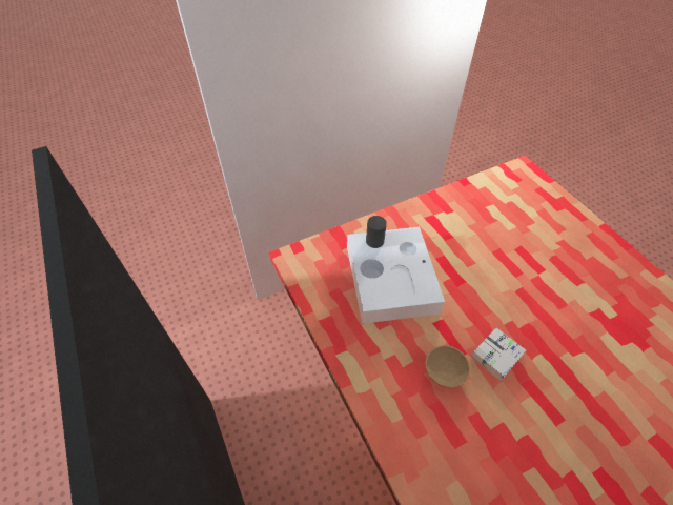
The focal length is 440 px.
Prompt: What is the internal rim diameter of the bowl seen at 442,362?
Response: 7.9 centimeters

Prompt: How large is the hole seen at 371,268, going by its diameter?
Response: 5.2 centimeters

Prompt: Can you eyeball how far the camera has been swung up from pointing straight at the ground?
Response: 38°

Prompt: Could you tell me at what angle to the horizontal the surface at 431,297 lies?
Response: 1°

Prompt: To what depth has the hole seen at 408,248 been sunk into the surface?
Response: 1.1 centimeters

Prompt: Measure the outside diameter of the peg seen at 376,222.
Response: 4.2 centimeters

